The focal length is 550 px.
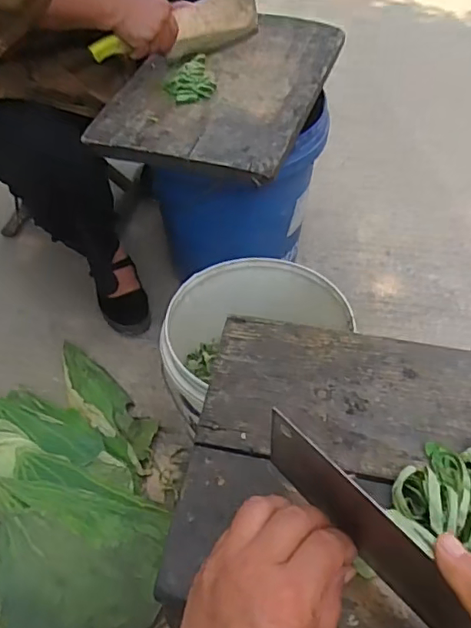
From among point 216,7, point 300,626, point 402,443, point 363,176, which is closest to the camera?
point 300,626

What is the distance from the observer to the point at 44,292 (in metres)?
1.184

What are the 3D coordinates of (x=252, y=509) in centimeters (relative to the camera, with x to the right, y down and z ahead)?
(1.0, 11.9, 33.6)

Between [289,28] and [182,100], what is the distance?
0.982ft

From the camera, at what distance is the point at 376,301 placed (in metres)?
1.173

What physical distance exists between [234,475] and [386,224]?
1042mm

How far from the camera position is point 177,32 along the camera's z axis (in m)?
0.876

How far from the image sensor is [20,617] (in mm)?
691

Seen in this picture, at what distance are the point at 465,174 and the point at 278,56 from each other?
28.24 inches

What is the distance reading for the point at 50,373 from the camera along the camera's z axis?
1037mm

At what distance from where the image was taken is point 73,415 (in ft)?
3.134

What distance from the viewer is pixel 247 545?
0.314 metres

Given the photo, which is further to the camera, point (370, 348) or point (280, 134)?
point (280, 134)

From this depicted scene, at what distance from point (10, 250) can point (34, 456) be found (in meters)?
0.598

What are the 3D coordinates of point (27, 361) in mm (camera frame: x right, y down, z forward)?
(-396, 91, 1043)

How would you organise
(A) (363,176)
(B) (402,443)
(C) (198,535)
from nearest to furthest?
(C) (198,535), (B) (402,443), (A) (363,176)

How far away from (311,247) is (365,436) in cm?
86.4

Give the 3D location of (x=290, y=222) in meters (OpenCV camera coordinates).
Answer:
(0.103, -0.170, 1.030)

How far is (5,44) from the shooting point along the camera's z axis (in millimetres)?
782

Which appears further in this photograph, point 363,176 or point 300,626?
point 363,176

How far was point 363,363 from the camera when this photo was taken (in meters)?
0.470

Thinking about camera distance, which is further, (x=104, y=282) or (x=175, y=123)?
(x=104, y=282)
